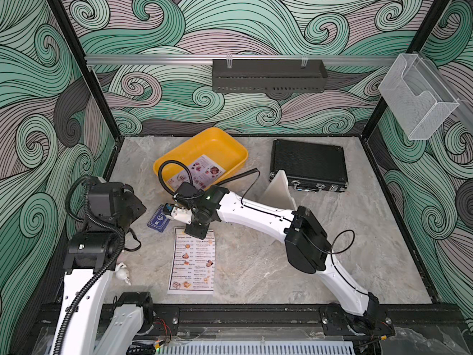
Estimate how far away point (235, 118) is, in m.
1.212
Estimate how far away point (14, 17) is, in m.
0.687
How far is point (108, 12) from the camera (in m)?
0.862
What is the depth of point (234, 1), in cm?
84.0
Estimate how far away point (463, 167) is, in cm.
76.5
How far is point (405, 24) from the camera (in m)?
0.890
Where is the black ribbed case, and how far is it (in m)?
(286, 154), 1.068 m
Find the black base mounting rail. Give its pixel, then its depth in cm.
(243, 319), 76.1 cm
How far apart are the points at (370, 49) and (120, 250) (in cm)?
103.3
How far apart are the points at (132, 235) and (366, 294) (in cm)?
59.2
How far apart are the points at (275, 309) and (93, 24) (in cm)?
109.1
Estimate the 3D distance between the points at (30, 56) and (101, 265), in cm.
66.2
